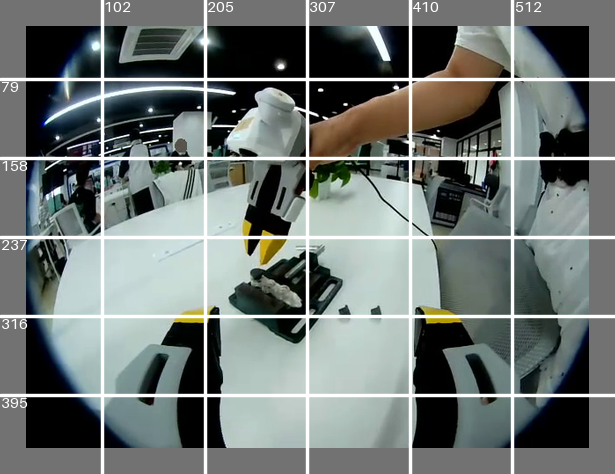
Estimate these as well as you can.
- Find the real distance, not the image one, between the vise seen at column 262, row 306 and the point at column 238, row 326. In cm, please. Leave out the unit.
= 6.0
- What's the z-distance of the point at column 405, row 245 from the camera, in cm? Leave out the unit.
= 46.5
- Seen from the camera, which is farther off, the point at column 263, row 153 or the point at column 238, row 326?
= point at column 238, row 326
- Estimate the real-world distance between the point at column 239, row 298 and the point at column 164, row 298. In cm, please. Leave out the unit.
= 16.9
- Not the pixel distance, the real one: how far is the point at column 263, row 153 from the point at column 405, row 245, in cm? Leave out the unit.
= 43.3
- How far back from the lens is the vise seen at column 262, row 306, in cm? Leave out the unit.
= 21.6
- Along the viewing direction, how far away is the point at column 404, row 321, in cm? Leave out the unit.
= 23.5
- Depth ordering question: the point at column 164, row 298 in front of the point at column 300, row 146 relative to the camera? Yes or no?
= no
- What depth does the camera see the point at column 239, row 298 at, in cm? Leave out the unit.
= 24.0
